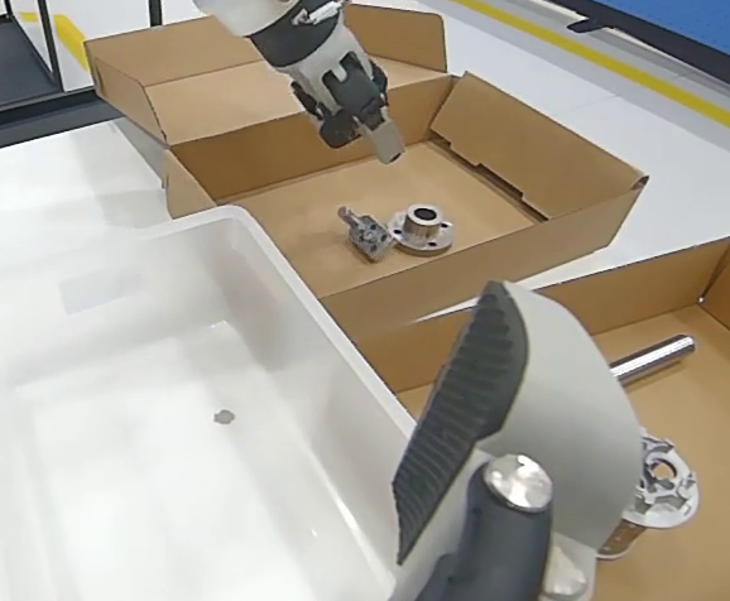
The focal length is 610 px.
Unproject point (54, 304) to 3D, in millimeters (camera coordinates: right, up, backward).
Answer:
(-205, -8, -372)

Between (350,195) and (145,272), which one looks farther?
(350,195)

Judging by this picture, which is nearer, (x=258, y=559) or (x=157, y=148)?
(x=258, y=559)

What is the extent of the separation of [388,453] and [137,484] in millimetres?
147

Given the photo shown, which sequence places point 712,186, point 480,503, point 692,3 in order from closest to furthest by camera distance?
point 480,503 < point 712,186 < point 692,3

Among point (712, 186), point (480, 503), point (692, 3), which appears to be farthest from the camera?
point (692, 3)

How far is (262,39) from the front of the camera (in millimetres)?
389

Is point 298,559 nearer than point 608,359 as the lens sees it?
Yes

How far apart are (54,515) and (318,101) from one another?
32.2 cm

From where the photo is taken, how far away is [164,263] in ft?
1.31

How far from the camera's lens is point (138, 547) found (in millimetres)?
315

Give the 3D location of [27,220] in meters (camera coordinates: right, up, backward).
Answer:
(-0.284, 0.063, -0.462)

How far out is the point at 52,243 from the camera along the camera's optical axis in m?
0.45

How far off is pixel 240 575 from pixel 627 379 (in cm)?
27.9

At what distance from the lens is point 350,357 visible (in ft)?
1.04

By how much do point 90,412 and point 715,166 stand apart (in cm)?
165.8

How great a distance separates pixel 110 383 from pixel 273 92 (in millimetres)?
413

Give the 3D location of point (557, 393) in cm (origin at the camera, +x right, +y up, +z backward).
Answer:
(2.4, -1.2, -8.9)

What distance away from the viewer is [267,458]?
36.5 cm

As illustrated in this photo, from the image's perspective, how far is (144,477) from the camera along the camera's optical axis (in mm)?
341

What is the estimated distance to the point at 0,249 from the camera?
0.44 meters

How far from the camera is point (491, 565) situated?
0.251 feet

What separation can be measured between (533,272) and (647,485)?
0.22 meters
